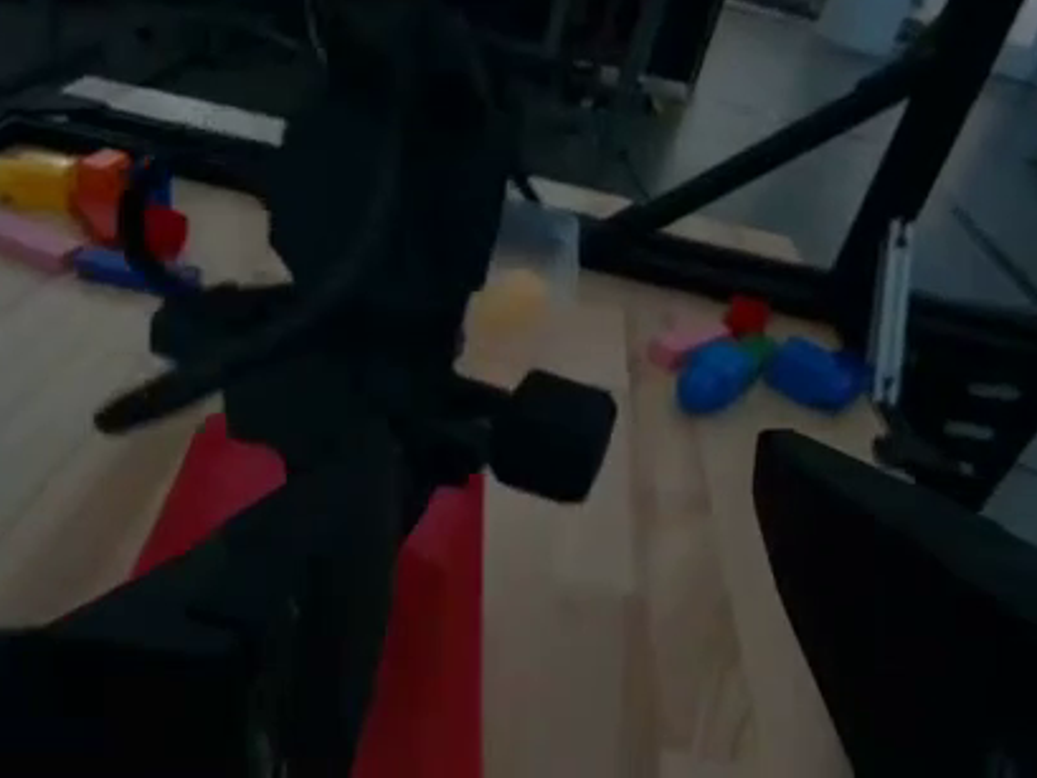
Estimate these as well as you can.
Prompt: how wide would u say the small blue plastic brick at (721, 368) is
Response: 0.041 meters.

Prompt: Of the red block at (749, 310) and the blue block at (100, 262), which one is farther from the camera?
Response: The red block.

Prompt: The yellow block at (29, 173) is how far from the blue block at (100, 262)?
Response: 0.120 meters.

